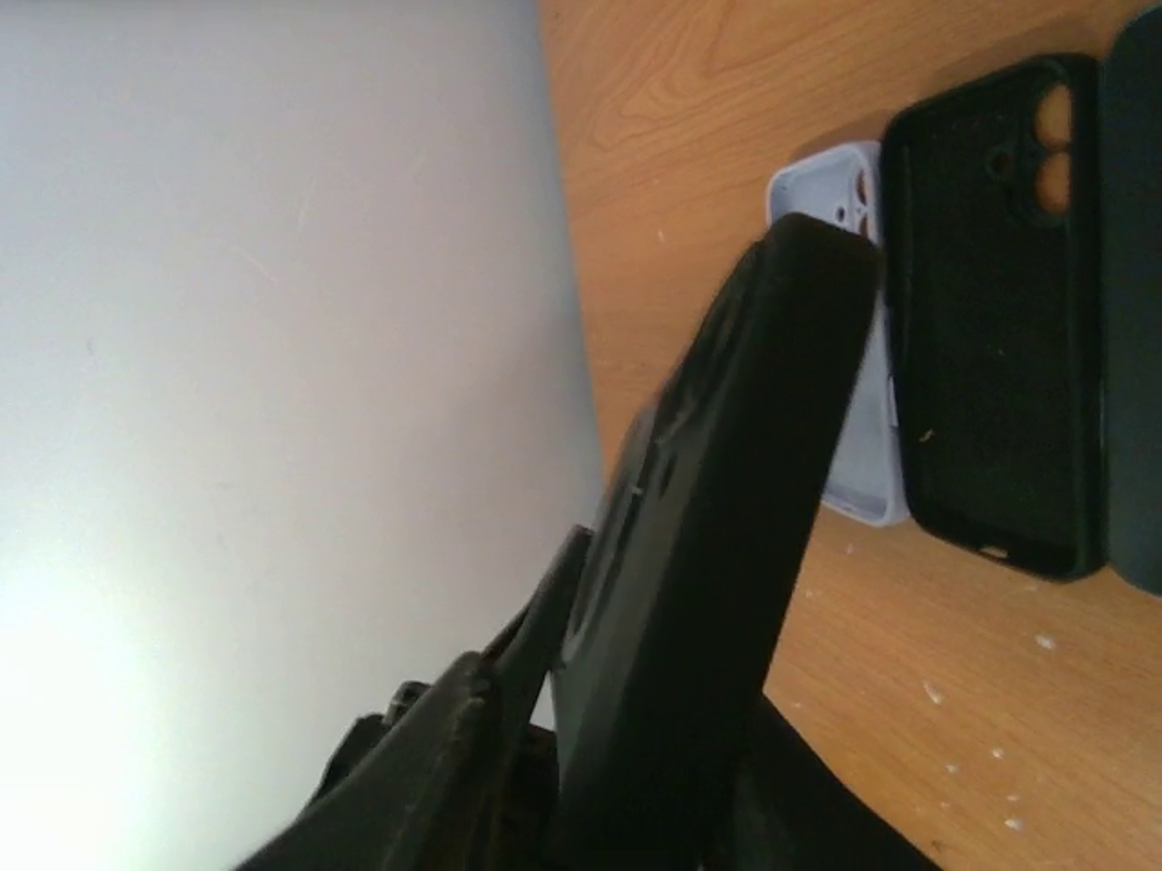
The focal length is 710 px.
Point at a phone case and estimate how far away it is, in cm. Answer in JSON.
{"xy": [994, 313], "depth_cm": 22.2}
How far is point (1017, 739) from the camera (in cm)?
25.5
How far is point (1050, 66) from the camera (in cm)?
18.6
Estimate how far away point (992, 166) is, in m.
0.213
